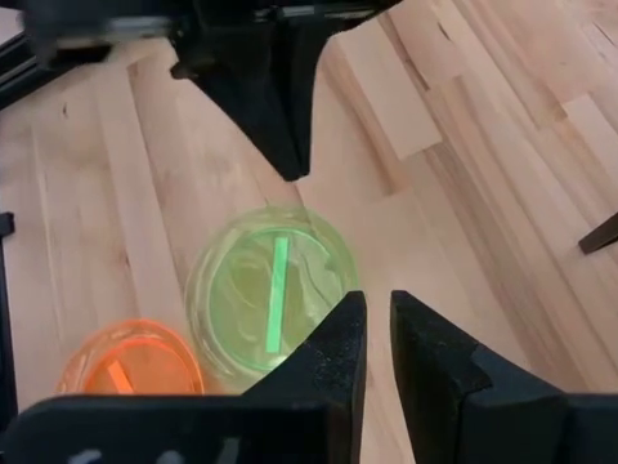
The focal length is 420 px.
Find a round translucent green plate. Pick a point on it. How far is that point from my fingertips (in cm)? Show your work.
Where the fingertips would meet: at (382, 307), depth ≈ 10.9 cm
Round translucent green plate: at (272, 279), depth ≈ 36.7 cm
Forward = object depth - fingertip depth = 36.7 - 10.9 = 25.8 cm
Right of the fingertips ≈ -7.2 cm
Down from the fingertips ≈ 1.9 cm
Total distance = sqrt(forward^2 + right^2 + down^2) = sqrt(25.8^2 + (-7.2)^2 + 1.9^2) = 26.9 cm
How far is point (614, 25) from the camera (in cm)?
35.1
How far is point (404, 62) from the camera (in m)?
0.39
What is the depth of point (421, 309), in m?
0.09
